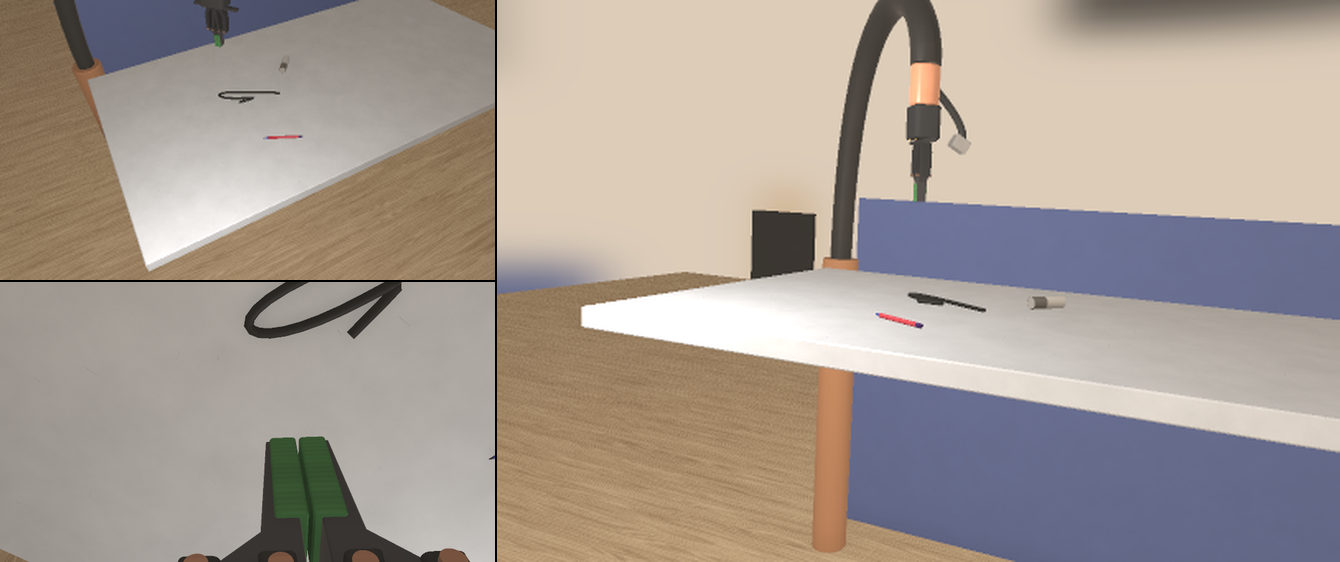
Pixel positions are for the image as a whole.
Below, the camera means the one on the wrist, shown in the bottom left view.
Question: Depth-wise, the surface at (466,293) or the surface at (141,402): which comes first?
Answer: the surface at (466,293)

Question: Depth-wise, the surface at (134,425) or the surface at (140,537): which comes first?
Answer: the surface at (134,425)

Question: What's the distance to the surface at (307,358) from the camera position in centimeters?
Answer: 27.0 centimeters

Question: So how far away from us is the surface at (8,295) in this picture in centimeters?
Answer: 25.8 centimeters

Question: Give me the depth of the surface at (176,355). (in centimeters)
Answer: 27.3 centimeters

